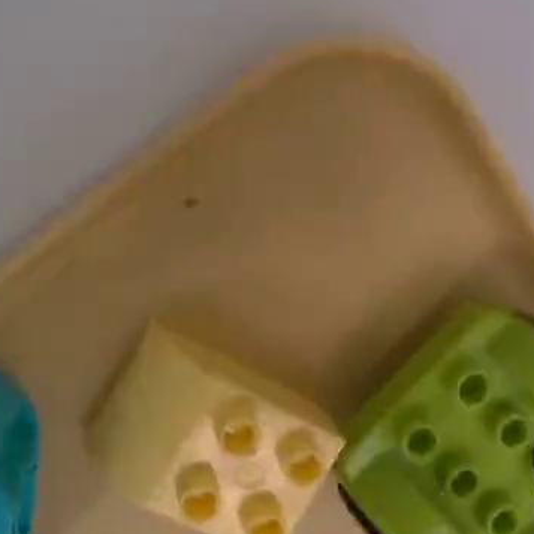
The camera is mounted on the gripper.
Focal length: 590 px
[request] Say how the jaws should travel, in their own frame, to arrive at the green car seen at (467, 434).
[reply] 48 mm right, then 27 mm down, then 30 mm forward.
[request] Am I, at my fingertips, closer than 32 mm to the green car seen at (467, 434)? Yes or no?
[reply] No.
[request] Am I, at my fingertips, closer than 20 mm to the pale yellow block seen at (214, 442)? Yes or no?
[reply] No.
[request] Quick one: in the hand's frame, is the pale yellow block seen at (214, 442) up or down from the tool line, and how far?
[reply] 21 mm down.
